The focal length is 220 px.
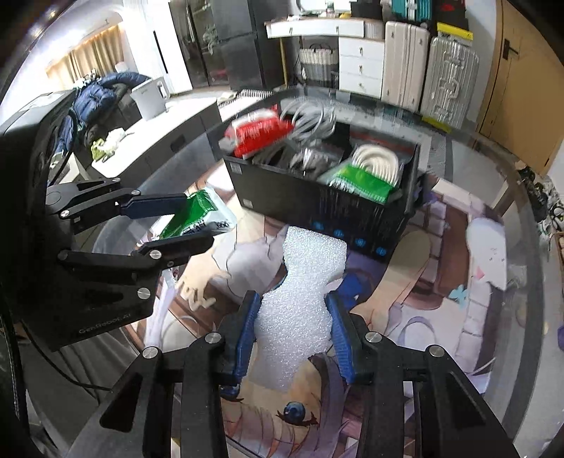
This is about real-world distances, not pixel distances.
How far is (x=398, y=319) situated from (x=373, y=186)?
0.401ft

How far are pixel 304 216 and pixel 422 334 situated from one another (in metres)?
0.157

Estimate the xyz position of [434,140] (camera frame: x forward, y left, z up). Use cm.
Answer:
(108.1, -93.9, 69.0)

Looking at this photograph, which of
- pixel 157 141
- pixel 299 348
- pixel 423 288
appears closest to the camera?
pixel 299 348

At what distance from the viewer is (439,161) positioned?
3.122 ft

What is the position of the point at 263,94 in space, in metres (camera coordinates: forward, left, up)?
(1.631, 0.263, 1.372)

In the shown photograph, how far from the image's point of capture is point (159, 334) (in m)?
0.173

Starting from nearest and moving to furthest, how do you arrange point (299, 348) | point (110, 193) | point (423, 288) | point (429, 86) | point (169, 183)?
point (299, 348) < point (110, 193) < point (423, 288) < point (169, 183) < point (429, 86)

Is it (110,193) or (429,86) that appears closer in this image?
(110,193)

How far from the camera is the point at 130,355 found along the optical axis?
0.525ft

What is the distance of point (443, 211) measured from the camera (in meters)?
0.225

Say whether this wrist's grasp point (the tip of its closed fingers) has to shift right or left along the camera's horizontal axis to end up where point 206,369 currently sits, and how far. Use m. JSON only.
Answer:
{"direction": "left", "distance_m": 0.029}

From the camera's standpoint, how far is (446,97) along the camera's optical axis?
0.892 m

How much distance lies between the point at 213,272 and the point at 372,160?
20.6 centimetres

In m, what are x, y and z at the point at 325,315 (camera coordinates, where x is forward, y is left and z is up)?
(0.109, -0.018, -0.037)

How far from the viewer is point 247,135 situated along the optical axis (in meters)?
0.166

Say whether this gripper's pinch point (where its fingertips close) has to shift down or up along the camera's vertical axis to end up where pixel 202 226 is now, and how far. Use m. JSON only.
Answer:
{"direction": "up", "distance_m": 0.050}

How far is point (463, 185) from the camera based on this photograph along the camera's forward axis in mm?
846

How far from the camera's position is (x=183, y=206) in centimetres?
16.4

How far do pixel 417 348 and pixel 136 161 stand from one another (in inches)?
35.00

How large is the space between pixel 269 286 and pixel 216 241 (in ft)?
0.268

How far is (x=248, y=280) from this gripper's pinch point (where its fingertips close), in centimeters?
8.2

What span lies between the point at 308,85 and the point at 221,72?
1082mm

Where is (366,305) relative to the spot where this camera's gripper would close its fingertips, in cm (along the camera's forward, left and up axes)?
(4.8, -6.5, -1.7)

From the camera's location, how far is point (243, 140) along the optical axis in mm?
167

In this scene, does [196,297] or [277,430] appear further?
[196,297]

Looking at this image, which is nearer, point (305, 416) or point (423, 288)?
point (305, 416)
